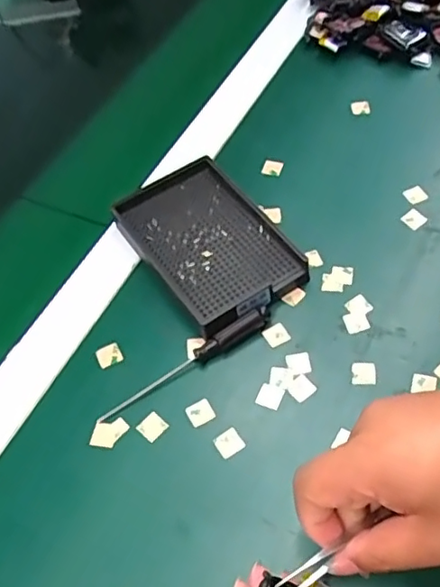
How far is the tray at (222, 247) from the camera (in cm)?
43.4
